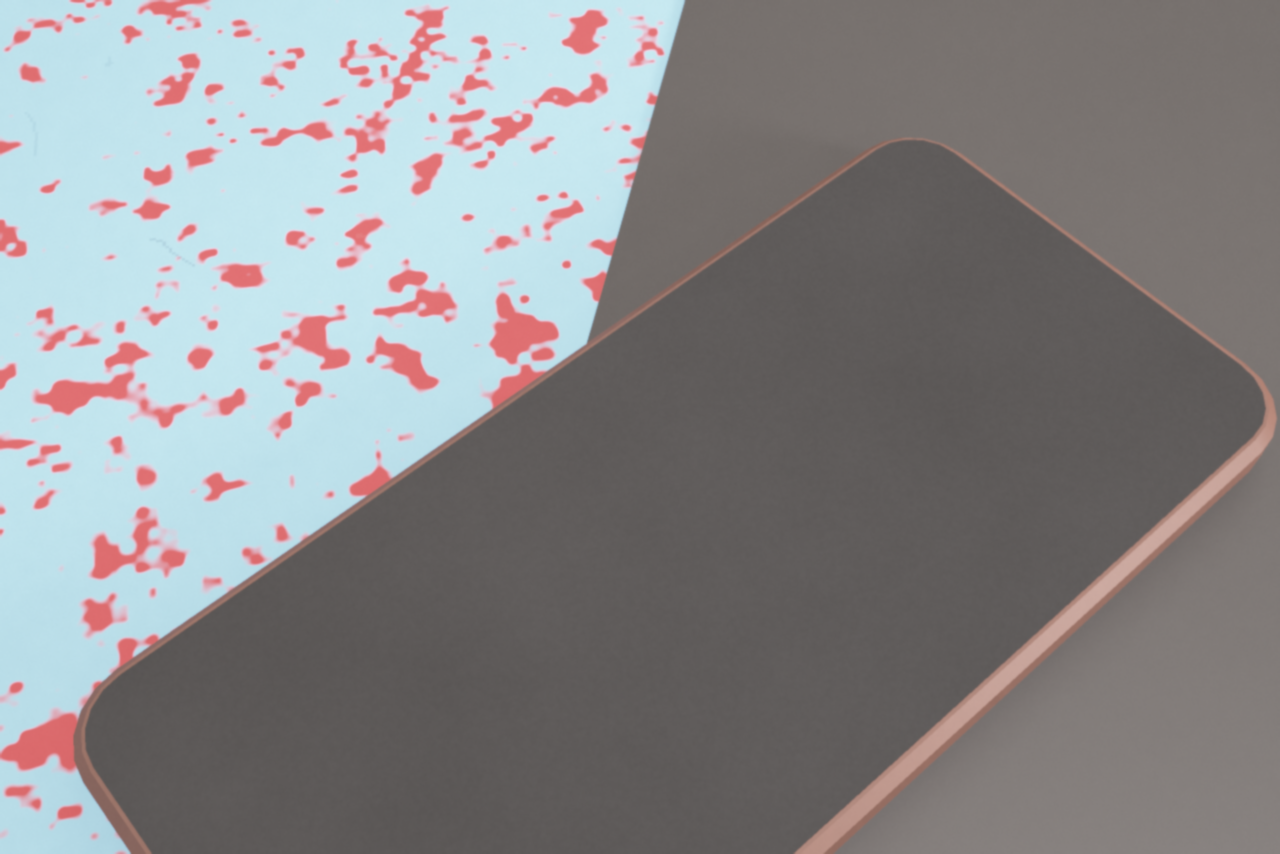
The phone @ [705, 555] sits 7.5in from the camera.
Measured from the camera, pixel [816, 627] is 7.3in away.
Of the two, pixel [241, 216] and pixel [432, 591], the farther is pixel [241, 216].
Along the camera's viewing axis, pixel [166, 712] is 7.1in out.
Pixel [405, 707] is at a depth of 7.1in.
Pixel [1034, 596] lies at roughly 7.4in from the camera.
